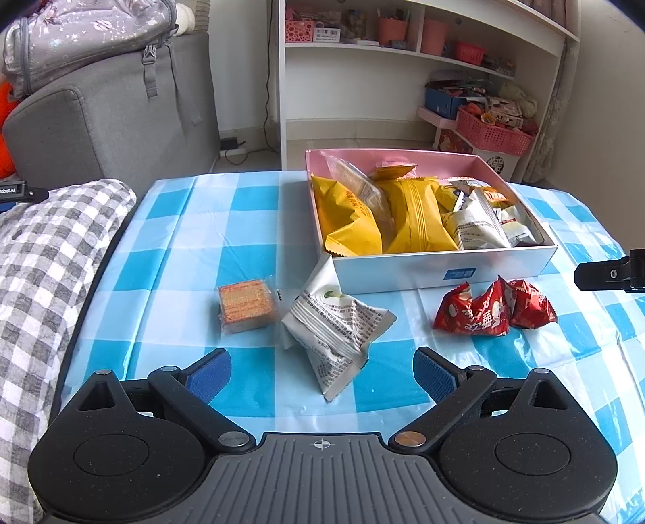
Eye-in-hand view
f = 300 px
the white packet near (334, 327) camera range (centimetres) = 19.0
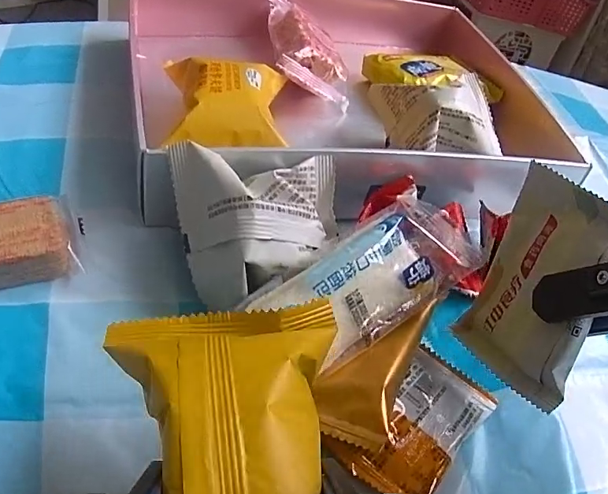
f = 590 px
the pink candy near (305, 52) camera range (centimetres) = 34.7
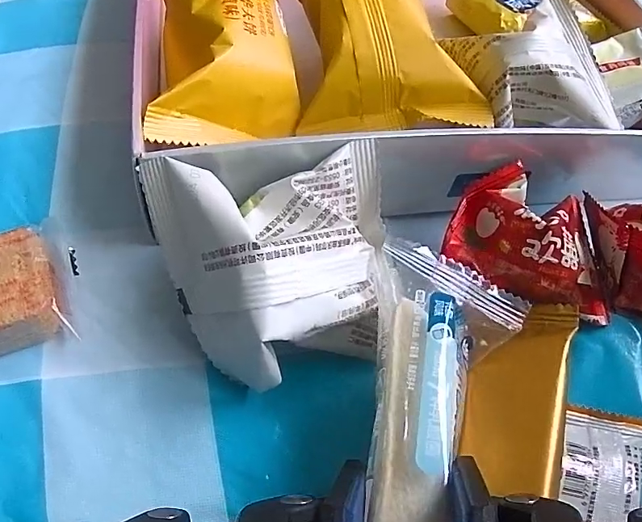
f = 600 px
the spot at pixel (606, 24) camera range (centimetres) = 29.2
